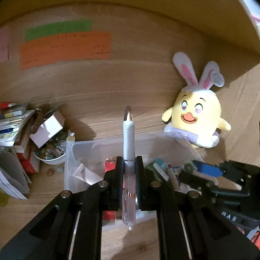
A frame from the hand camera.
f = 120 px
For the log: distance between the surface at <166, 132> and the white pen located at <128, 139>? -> 0.19 m
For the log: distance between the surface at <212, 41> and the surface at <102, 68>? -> 0.37 m
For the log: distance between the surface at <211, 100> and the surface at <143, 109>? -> 0.20 m
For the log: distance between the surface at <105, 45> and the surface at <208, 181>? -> 0.30 m
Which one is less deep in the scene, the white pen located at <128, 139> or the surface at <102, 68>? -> the white pen located at <128, 139>
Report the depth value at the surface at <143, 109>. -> 0.36 m
